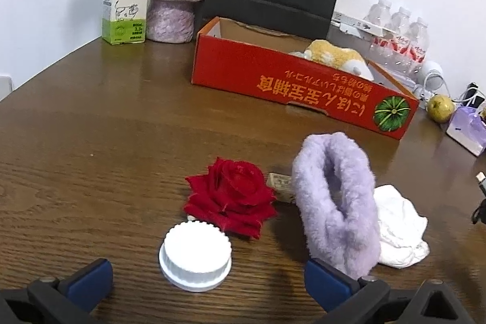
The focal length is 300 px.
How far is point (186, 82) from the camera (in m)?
0.387
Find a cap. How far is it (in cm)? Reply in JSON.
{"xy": [195, 261], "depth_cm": 15.2}
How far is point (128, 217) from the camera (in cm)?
19.0
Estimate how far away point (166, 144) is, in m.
0.263
